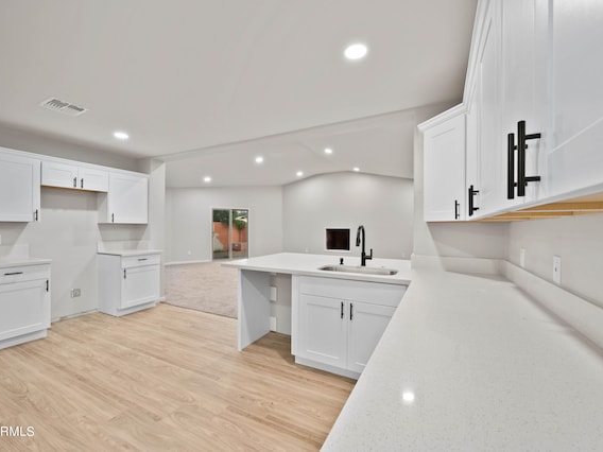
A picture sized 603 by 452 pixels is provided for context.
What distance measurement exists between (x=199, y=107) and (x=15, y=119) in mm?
2084

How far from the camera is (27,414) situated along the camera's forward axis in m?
1.93

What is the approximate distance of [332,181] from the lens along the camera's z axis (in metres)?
9.10

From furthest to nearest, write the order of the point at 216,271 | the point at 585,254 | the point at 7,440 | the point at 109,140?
the point at 216,271 > the point at 109,140 > the point at 7,440 > the point at 585,254

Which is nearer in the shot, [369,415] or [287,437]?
[369,415]

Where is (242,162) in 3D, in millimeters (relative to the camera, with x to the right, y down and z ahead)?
(-1544, -1642, 7470)

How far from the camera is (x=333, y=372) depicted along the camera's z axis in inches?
98.0

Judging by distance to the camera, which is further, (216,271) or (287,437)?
(216,271)

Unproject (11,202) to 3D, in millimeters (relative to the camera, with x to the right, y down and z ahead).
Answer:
(-3263, -268, 3190)

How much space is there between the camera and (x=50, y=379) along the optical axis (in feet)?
7.74

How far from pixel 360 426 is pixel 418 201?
2493mm

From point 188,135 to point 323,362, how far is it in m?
3.12

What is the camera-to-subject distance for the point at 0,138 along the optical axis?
3311mm

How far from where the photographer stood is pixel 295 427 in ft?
6.05

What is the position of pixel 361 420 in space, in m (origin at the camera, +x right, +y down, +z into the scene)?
(0.11, 0.37, 0.55)

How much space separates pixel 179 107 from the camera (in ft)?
9.29

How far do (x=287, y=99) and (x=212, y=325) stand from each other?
2860 mm

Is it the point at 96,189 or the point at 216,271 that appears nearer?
the point at 96,189

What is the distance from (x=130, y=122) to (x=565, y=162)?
374 cm

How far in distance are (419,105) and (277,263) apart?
6.74 ft

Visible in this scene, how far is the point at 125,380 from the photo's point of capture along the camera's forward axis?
236cm

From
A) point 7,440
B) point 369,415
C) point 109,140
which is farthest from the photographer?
point 109,140

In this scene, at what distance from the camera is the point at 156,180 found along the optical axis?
190 inches
